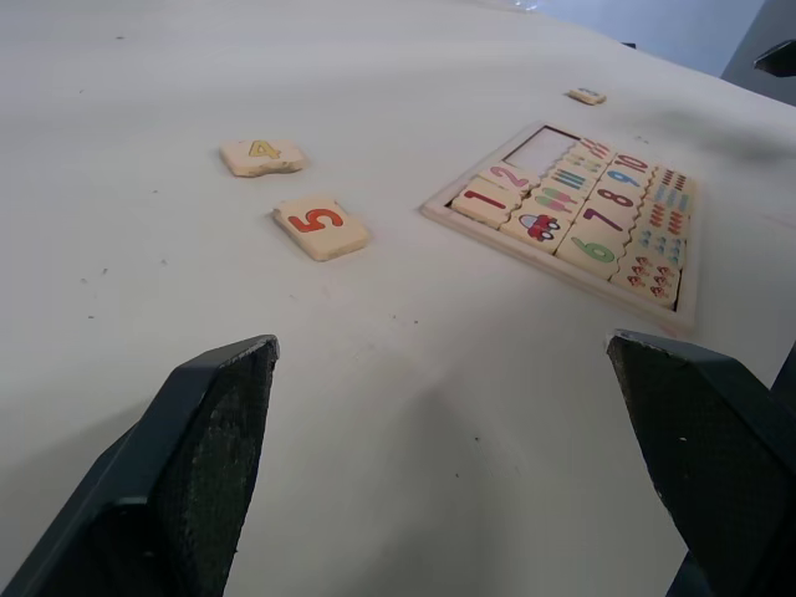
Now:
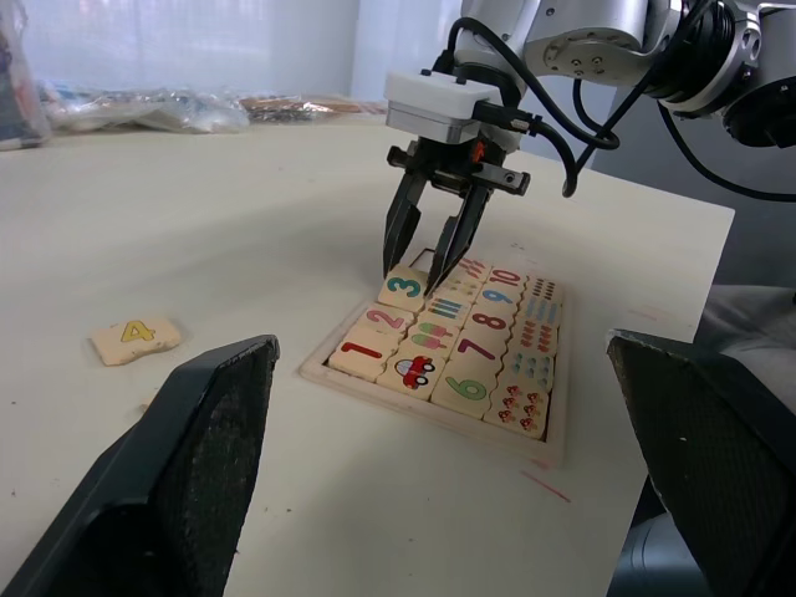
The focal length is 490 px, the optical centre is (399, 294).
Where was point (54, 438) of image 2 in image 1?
[194, 224]
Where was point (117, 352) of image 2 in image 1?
[246, 164]
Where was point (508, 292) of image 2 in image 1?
[635, 176]
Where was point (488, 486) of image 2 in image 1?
hidden
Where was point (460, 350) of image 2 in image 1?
[586, 217]
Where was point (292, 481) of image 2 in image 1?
[420, 297]
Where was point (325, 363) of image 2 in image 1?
[447, 205]
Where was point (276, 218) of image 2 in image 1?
[390, 77]
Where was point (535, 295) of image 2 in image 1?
[664, 183]
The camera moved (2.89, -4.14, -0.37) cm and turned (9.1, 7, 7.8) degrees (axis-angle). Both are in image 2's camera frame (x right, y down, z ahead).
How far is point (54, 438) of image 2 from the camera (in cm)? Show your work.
In image 1: (194, 224)
Lens distortion: small
Corrected for the turn = (194, 224) rotated by (-9.1, -7, -7.8) degrees = (118, 334)
Disparity in y = 334 − 438 = -104 px
Pixels from centre = 334 − 294 = 40 px
Depth = (focal length × move down − pixels from centre × move ahead) ÷ disparity = (490 × (-4.14) − 40 × (-0.37)) ÷ (-104) = (-2028.6 − (-14.8)) ÷ (-104) = -2013.8 ÷ (-104) = 19.4 cm
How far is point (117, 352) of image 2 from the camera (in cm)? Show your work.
In image 1: (246, 164)
Lens distortion: small
Corrected for the turn = (246, 164) rotated by (-9.1, -7, -7.8) degrees = (171, 267)
Disparity in y = 267 − 352 = -85 px
Pixels from centre = 267 − 294 = -27 px
Depth = (focal length × move down − pixels from centre × move ahead) ÷ disparity = (490 × (-4.14) − (-27) × (-0.37)) ÷ (-85) = (-2028.6 − 9.99) ÷ (-85) = -2038.59 ÷ (-85) = 24.0 cm
